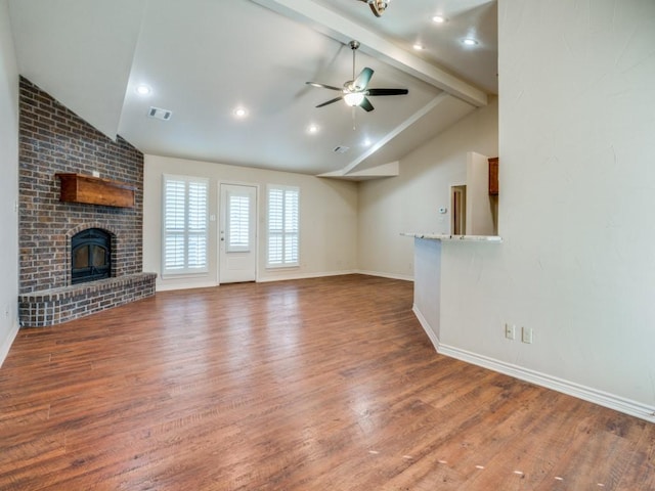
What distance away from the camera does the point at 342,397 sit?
2.33 m

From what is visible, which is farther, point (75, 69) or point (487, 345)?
point (75, 69)

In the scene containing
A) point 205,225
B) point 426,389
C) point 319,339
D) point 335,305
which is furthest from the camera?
point 205,225

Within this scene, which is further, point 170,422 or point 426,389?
point 426,389

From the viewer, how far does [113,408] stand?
2158mm

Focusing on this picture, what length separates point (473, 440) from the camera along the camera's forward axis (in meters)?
1.85

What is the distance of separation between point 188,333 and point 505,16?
4295 millimetres

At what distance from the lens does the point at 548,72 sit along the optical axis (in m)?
2.56

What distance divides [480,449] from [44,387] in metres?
2.94

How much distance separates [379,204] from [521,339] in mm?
6097

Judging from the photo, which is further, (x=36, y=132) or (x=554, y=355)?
(x=36, y=132)

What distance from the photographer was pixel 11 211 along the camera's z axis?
3.37m

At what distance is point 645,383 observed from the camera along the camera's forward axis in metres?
2.13

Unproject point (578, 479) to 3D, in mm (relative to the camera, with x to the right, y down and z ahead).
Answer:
(1180, 1099, 1577)

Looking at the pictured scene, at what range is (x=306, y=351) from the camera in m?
3.21

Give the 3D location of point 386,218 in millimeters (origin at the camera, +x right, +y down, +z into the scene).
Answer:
(1453, -670, 8289)

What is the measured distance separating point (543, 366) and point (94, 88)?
5443mm

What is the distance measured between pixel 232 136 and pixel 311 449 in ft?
17.1

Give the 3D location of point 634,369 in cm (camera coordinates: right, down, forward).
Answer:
(199, 81, 218)

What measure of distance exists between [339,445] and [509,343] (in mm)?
1724

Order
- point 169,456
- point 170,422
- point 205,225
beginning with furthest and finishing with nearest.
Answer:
1. point 205,225
2. point 170,422
3. point 169,456

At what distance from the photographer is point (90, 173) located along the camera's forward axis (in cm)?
482

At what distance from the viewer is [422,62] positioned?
4.50 meters
